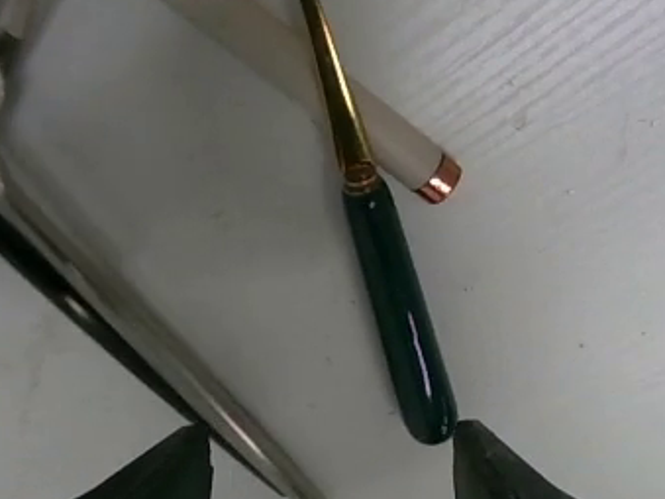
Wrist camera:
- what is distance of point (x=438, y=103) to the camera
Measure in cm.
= 16.8
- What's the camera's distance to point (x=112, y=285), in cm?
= 18.9
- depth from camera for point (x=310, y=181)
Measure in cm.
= 17.6
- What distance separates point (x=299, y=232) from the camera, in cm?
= 18.4
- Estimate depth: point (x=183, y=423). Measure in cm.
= 21.6
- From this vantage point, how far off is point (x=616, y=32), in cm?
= 16.2
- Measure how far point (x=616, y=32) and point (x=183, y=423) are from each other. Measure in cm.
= 14.7
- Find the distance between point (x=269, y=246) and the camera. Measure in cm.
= 18.5
